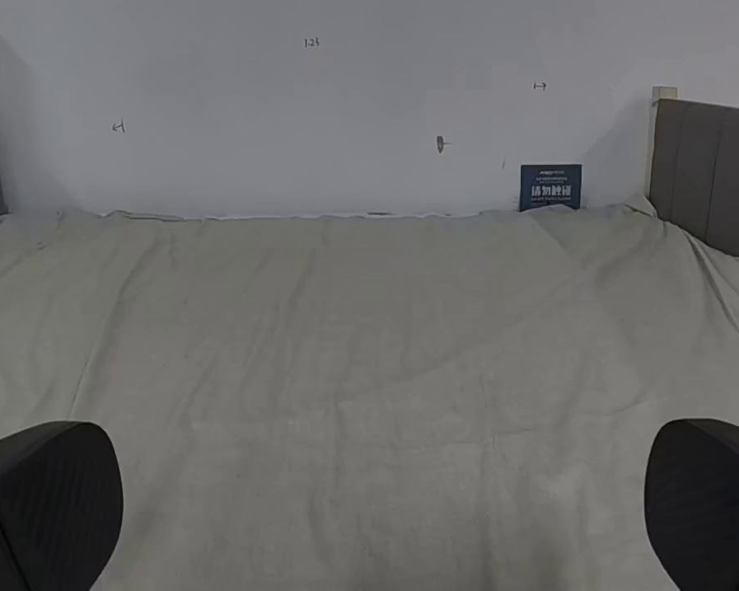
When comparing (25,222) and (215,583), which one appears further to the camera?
(25,222)

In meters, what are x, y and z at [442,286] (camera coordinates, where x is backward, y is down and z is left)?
(-0.775, -0.014, -0.122)

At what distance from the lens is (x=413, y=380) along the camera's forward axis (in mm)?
556

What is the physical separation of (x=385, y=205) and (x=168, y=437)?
36.21 inches

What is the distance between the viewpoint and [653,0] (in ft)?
3.030

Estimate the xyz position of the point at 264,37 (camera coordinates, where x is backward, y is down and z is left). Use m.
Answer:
(-1.088, -0.672, 0.290)

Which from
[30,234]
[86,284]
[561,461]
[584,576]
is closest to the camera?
[584,576]

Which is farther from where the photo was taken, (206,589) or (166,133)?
(166,133)

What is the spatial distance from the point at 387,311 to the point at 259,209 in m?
0.730

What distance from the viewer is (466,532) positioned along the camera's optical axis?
14.51 inches

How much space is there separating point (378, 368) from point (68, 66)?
1378 mm

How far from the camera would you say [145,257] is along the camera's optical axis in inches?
36.17

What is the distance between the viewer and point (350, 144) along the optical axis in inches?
46.95

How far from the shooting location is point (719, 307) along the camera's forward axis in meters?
0.575

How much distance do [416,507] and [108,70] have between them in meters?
1.413

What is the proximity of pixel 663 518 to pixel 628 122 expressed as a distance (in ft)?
4.255

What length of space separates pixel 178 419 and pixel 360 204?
88.0 centimetres

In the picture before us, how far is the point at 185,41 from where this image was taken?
1109mm

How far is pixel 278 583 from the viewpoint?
0.330 metres

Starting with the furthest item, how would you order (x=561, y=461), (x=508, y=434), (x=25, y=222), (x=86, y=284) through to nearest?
(x=25, y=222), (x=86, y=284), (x=508, y=434), (x=561, y=461)

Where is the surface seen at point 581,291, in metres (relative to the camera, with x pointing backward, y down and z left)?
(-0.699, 0.003, -0.336)

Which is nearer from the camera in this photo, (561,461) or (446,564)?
(446,564)

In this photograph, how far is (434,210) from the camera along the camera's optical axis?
124.9cm
